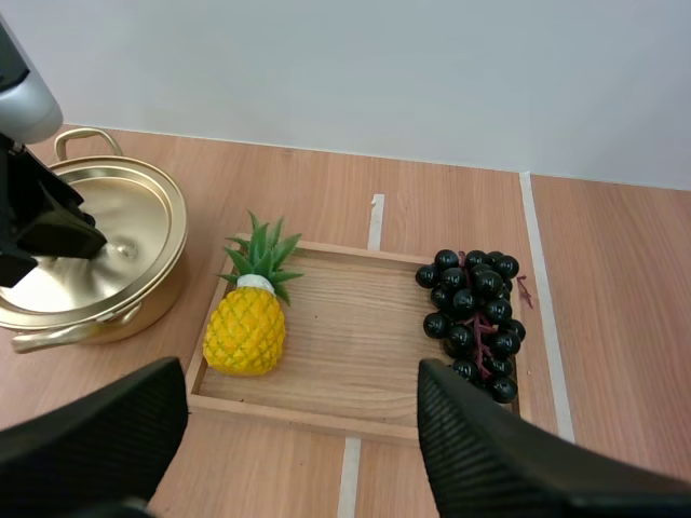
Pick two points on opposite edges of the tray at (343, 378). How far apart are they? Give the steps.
Actual size ≈ 16.0 cm
Opposite edges: (309, 429), (336, 246)
Size in pixels = √((336 - 309)² + (429 - 246)²) = 185 px
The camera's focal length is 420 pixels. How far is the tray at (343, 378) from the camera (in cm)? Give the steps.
Depth = focal length · actual size / size in pixels = 420 · 16.0 / 185 = 36.3 cm
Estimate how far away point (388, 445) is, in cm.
31.8
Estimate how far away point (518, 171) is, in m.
0.482
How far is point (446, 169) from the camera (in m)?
0.481
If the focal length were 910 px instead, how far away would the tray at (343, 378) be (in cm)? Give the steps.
Depth = focal length · actual size / size in pixels = 910 · 16.0 / 185 = 78.7 cm
